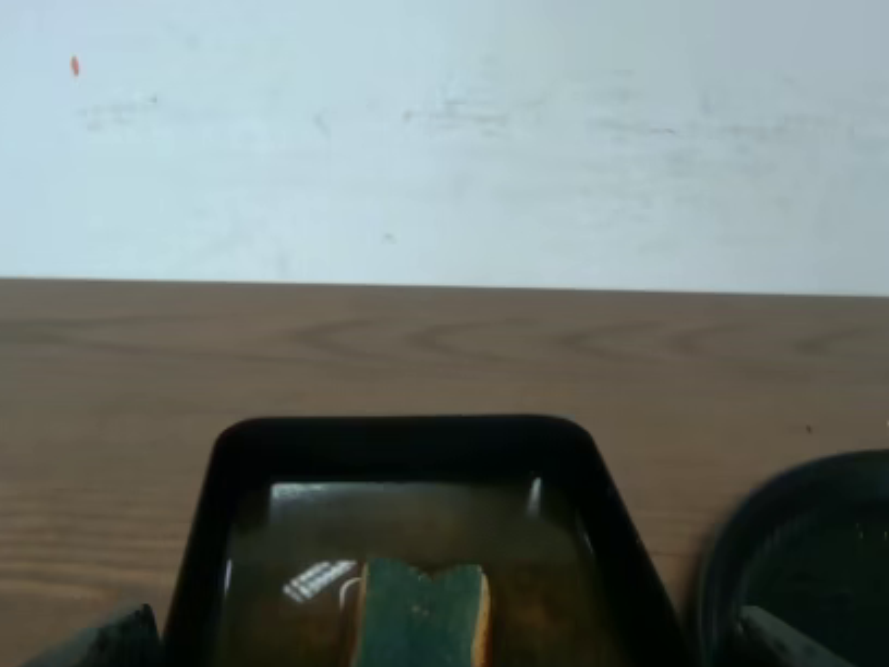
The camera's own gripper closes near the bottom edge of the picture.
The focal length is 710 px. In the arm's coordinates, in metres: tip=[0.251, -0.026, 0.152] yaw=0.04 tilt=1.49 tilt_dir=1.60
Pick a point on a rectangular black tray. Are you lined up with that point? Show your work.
Rectangular black tray: pixel (432, 491)
Spot straight below the gripper: below the picture
Offset right in the picture ≈ 0.007 m
Offset up in the picture ≈ 0.226 m
Picture right, in the arm's axes = (cos(yaw), sin(yaw)) = (cos(0.04), sin(0.04)) = (0.999, 0.040)
Picture up, in the arm's axes = (-sin(yaw), cos(yaw)) = (-0.040, 0.999)
Move = offset right × picture right + offset up × picture up = 0.007 × (0.999, 0.040) + 0.226 × (-0.040, 0.999) = (-0.002, 0.226) m
Goal = tip + move = (0.251, -0.026) + (-0.002, 0.226) = (0.249, 0.200) m
Length of the move = √((-0.002)² + 0.226²) = 0.226 m
Lined up (within 0.02 m)? 0.226 ≥ 0.02, so no
